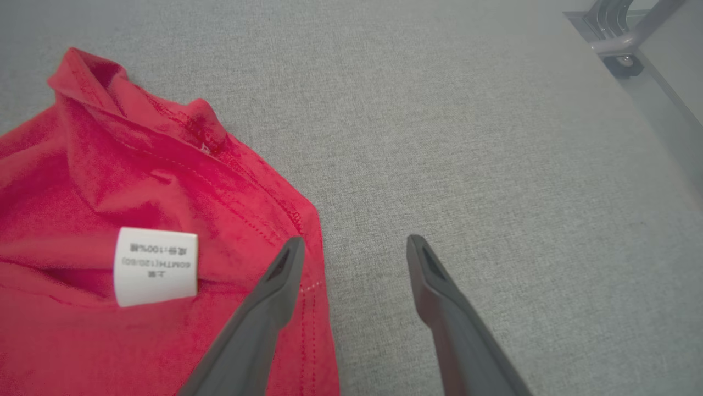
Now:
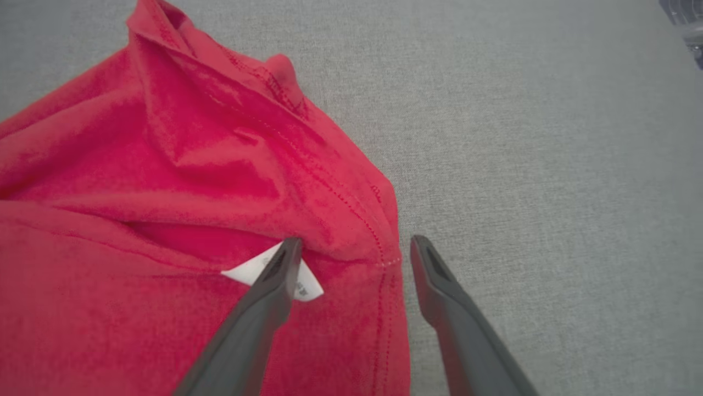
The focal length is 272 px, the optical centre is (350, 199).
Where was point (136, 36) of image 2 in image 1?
[57, 92]
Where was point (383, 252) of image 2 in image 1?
[302, 278]
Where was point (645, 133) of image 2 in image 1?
[560, 139]
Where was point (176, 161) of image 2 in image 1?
[96, 206]
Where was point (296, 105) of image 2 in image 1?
[220, 143]
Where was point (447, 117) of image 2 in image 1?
[369, 142]
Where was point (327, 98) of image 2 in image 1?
[252, 134]
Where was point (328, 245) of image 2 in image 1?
[244, 276]
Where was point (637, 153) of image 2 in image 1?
[553, 158]
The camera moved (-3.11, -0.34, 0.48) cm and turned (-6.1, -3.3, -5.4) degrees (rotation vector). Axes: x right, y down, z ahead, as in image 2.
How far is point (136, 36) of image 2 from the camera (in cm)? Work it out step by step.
Match in image 1: (57, 92)
Lens distortion: too large to triangulate
Estimated depth ≈ 12.0 cm
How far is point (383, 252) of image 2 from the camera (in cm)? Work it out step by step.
Match in image 1: (302, 278)
Lens distortion: small
Without the rotation = (302, 278) rotated by (6.1, 3.3, 5.4) degrees = (313, 243)
Disparity in x = 313 - 383 = -70 px
Pixels from centre = 313 - 350 = -37 px
Depth = (focal length × move right - pixels from centre × move ahead) / disparity = (272 × (-3.11) - (-37) × 0.48) / (-70) = (-845.92 - (-17.76)) / (-70) = -828.16 / (-70) = 11.8 cm
